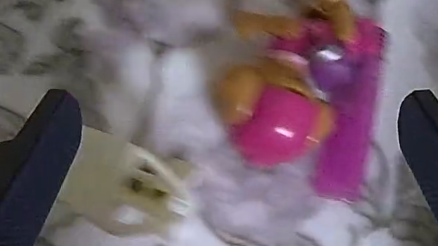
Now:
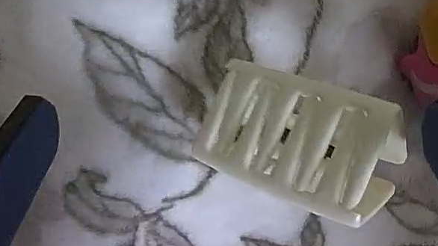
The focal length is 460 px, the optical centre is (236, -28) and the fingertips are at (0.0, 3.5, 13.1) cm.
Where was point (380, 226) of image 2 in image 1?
out of view
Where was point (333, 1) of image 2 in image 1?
[167, 78]
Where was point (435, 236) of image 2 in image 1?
out of view
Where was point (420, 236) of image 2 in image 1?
out of view
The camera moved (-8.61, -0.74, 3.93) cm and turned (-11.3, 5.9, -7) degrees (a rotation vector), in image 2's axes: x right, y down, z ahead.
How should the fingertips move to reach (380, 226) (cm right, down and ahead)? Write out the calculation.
Same point in image 1: out of view, so can't triangulate
Depth ≈ 14.1 cm
Right of the camera ≈ 5.2 cm
Down from the camera ≈ 9.1 cm
From the fingertips = (right, down, depth) - fingertips = (5.2, 9.1, 14.1) - (0.0, 3.5, 13.1) = (5.2, 5.6, 1.0) cm
If I closed now, would that point be between the fingertips? no
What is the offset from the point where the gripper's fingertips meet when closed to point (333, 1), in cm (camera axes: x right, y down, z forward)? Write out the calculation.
Same point in image 1: (167, 78)
Lens distortion: small
Corrected for the turn = (167, 78) rotated by (11.3, -5.9, 7) degrees = (113, -25)
Shift in x = 113 - 333 = -220 px
Pixels from centre = 113 - 236 = -123 px
Depth = (focal length × move right - pixels from centre × move ahead) / shift = (460 × (-8.61) - (-123) × 3.93) / (-220) = (-3960.6 - (-483.39)) / (-220) = -3477.21 / (-220) = 15.8 cm
Right of the camera = (x - centre x) × depth / focal length = (333 - 236) × 15.8 / 460 = 3.3 cm
Down from the camera = (y - centre y) × depth / focal length = (1 - (-28)) × 15.8 / 460 = 1.0 cm
From the fingertips = (right, down, depth) - fingertips = (3.3, 1.0, 15.8) - (0.0, 3.5, 13.1) = (3.3, -2.5, 2.7) cm
If I closed now, would that point be between the fingertips? no
